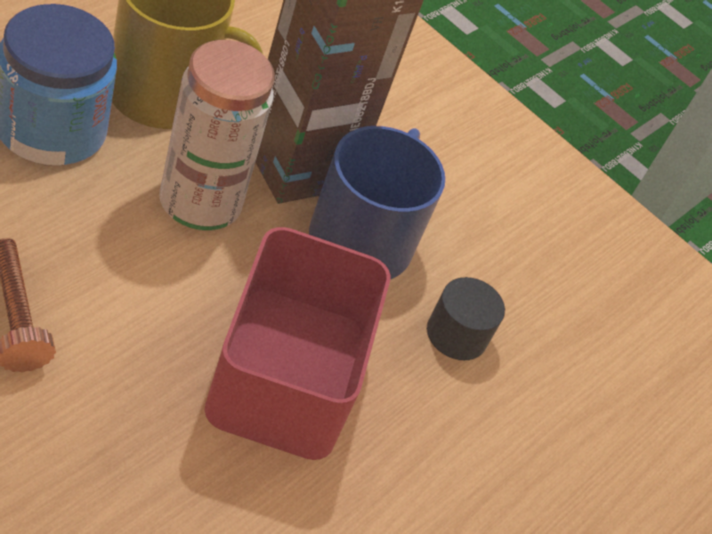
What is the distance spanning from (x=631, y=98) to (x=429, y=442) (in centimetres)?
155.0

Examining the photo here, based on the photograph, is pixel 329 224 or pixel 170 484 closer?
pixel 170 484

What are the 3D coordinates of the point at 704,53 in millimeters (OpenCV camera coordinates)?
(690, -422, 2471)

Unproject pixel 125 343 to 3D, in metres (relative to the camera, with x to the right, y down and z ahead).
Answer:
(-0.165, 0.055, 0.896)

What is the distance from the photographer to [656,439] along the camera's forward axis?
966mm

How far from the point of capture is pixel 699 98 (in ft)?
6.11

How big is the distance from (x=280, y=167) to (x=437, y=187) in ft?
0.42

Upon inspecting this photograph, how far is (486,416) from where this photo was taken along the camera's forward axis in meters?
0.94

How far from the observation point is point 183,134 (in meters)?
0.91

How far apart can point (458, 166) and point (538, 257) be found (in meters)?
0.11

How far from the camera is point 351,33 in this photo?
0.89 m

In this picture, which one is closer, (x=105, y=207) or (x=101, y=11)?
(x=105, y=207)

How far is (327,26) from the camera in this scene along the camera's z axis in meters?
0.88

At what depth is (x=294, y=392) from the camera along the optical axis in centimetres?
82.0

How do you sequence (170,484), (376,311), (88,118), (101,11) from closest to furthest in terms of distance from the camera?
(170,484) → (376,311) → (88,118) → (101,11)

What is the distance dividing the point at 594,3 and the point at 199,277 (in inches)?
68.00

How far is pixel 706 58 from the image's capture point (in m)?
2.46
